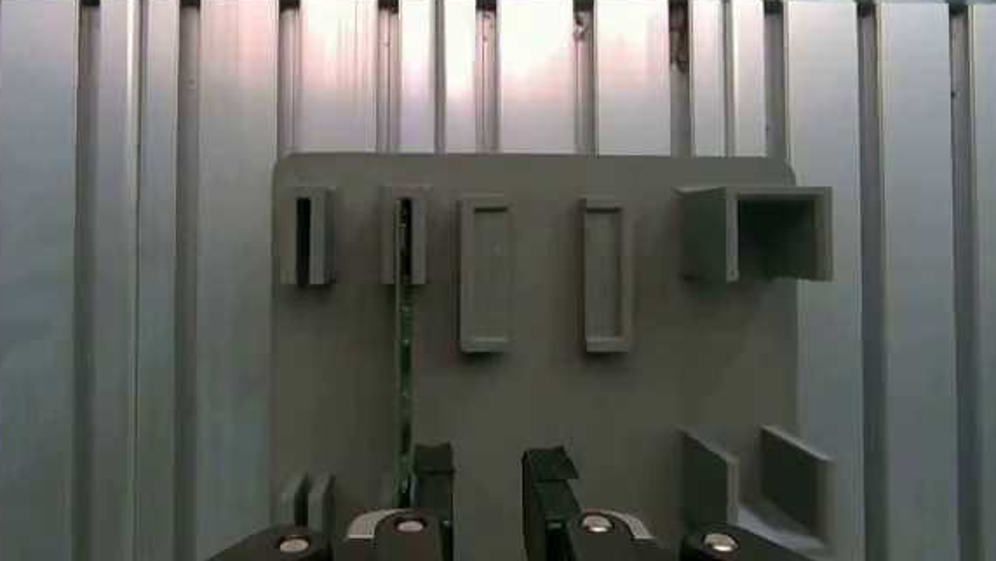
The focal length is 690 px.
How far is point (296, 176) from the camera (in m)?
0.268
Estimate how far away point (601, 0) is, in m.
0.281
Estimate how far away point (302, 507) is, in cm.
24.9
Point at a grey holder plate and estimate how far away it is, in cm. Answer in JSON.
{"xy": [605, 300], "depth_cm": 26.1}
